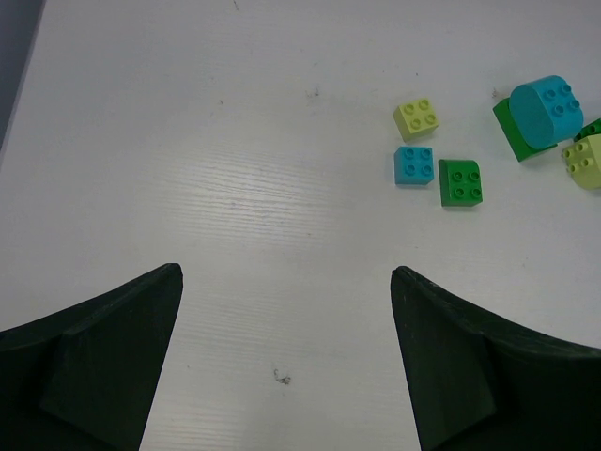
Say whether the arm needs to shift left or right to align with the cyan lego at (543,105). The cyan lego at (543,105)? right.
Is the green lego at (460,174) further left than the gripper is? no
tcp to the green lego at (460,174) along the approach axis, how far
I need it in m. Around 0.176 meters forward.
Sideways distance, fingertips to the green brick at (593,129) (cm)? Just about 29.5 centimeters to the right.
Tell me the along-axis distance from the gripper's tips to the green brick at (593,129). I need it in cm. Looks like 22.2 centimeters.
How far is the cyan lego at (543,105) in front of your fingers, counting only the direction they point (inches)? I'd say 8.1 inches.
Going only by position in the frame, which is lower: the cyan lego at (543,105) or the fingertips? In the frame, the fingertips appear lower than the cyan lego at (543,105).
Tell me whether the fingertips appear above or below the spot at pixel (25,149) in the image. In the image, the fingertips are below the spot at pixel (25,149).
